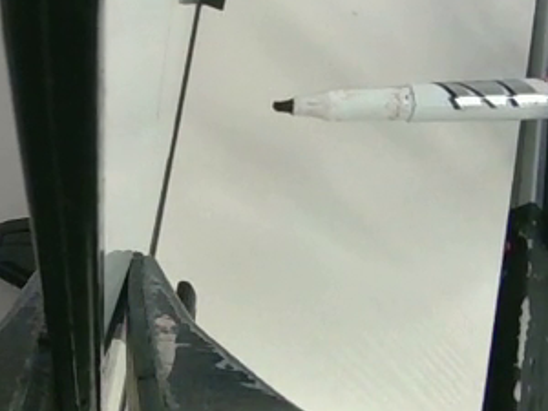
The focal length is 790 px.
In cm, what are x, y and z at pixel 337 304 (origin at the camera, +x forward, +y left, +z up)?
(34.9, -2.4, -4.1)

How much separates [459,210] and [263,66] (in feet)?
0.477

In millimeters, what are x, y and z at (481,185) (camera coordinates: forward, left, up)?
(482, -114, 12)

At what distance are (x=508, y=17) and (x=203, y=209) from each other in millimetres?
385

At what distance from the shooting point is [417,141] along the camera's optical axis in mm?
449

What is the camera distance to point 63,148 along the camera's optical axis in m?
0.062

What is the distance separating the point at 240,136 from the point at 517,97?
0.153 metres

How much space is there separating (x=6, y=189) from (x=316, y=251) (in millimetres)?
149

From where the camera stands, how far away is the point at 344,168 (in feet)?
1.277

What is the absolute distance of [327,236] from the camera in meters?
0.361

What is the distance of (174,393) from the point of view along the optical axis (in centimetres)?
8.4

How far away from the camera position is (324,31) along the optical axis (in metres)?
0.422

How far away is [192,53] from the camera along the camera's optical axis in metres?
0.333

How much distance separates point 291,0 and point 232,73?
77mm

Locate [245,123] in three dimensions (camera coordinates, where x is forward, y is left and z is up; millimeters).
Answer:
(348, 14, 36)

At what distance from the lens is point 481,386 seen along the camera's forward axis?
404mm

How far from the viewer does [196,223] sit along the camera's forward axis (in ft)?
0.999
